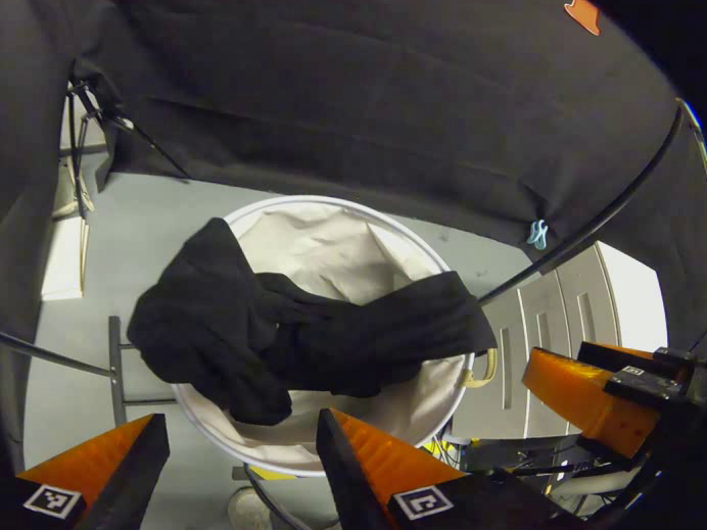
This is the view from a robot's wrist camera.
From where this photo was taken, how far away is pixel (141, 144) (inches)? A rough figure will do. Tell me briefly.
The camera sees pixel (141, 144) at a depth of 31 in.
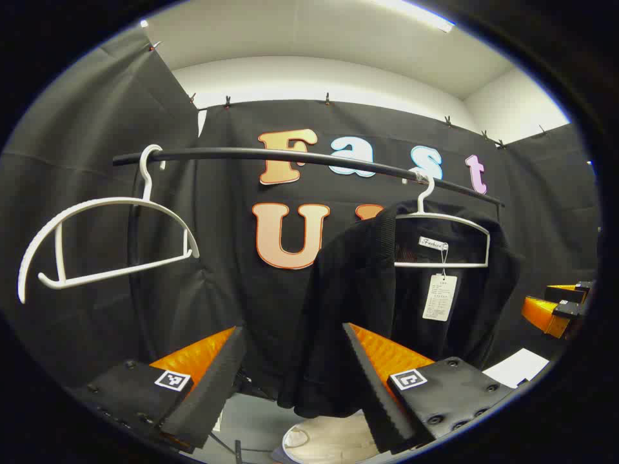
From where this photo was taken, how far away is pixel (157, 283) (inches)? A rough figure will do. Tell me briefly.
The camera sees pixel (157, 283) at a depth of 23 in.
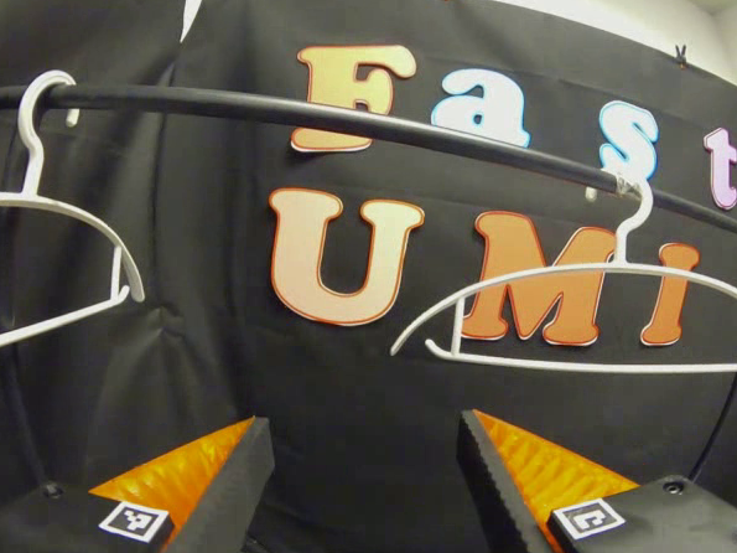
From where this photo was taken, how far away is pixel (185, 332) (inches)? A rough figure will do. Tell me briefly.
The camera sees pixel (185, 332) at a depth of 34 in.
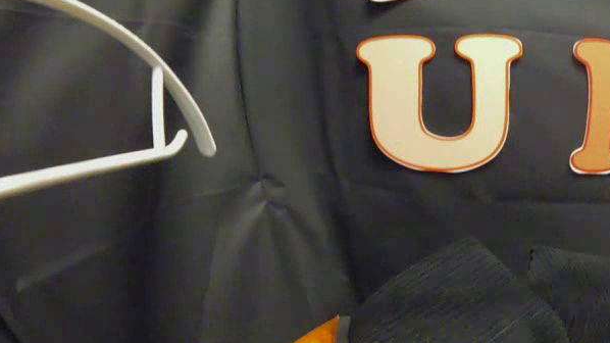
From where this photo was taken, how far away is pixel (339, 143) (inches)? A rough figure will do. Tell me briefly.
The camera sees pixel (339, 143) at a depth of 29 in.
